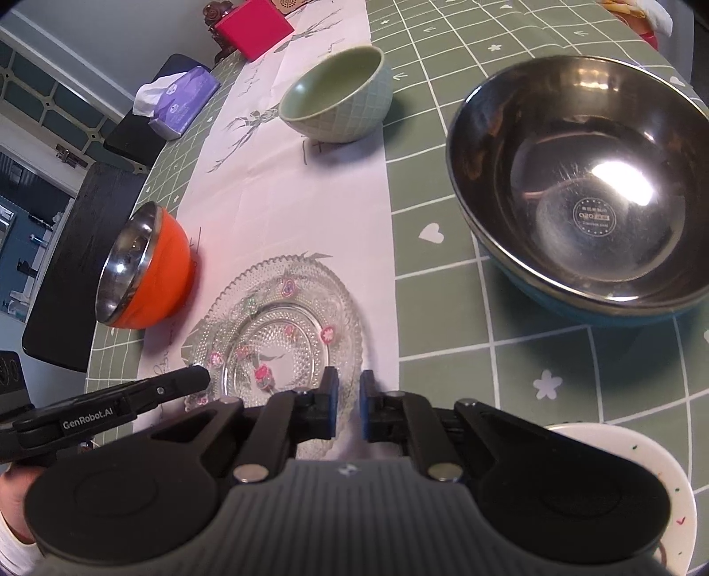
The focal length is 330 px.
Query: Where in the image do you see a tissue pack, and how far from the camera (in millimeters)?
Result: <181, 101>, 523 millimeters
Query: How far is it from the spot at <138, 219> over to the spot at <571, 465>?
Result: roughly 379 millimeters
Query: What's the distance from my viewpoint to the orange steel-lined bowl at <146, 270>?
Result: It's roughly 235 millimeters from the lens.
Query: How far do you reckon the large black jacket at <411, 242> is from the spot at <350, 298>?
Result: I can't find the large black jacket in this picture.
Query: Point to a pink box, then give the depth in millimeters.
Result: <253, 29>, 485 millimeters
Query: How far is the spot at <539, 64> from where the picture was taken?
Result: The camera is 108 millimeters from the spot at <539, 64>.
